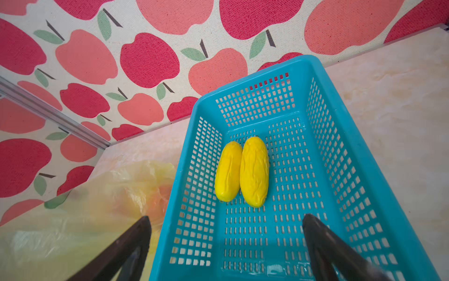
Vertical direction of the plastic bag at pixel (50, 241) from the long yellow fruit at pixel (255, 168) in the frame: down
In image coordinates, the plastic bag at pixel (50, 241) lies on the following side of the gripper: left.
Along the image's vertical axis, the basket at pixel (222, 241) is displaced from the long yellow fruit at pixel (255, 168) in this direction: down.
